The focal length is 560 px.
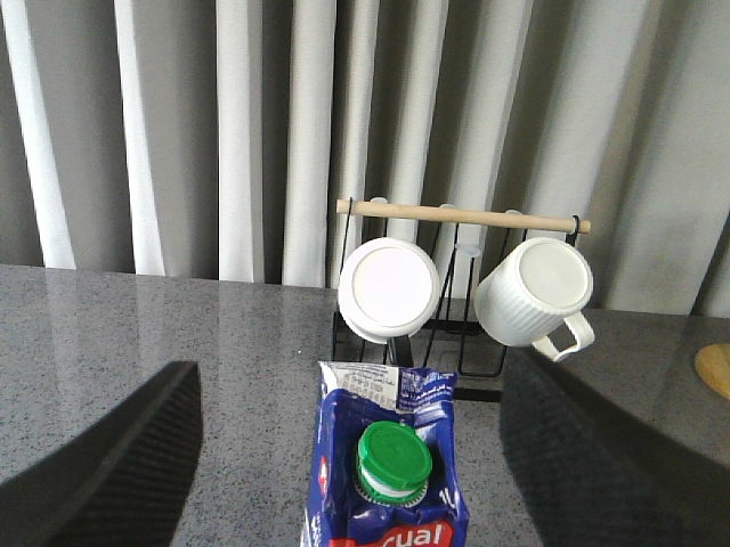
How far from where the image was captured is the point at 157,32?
2.000 feet

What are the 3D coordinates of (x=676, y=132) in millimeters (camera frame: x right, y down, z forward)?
(369, -137, 669)

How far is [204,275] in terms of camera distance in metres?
0.757

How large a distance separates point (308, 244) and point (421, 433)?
1.582 feet

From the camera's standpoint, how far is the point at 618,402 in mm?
583

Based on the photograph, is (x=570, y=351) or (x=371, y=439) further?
(x=570, y=351)

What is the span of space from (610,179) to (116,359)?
2.039 ft

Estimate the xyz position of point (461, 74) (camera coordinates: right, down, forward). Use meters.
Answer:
(0.109, -0.199, 0.641)

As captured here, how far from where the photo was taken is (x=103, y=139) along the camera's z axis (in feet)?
2.243

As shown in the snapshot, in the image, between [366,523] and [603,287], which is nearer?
[366,523]

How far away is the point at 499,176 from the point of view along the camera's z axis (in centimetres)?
71.0

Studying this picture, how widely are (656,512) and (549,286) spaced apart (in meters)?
0.438

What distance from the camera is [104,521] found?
0.237 feet

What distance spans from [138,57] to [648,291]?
69.4cm

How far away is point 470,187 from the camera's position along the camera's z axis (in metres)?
0.680

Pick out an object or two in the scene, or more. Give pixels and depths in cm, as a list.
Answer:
- mug rack (456, 327): 66.2 cm
- green cap (394, 459): 22.0 cm

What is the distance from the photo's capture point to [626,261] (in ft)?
2.465

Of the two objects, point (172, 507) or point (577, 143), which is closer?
point (172, 507)
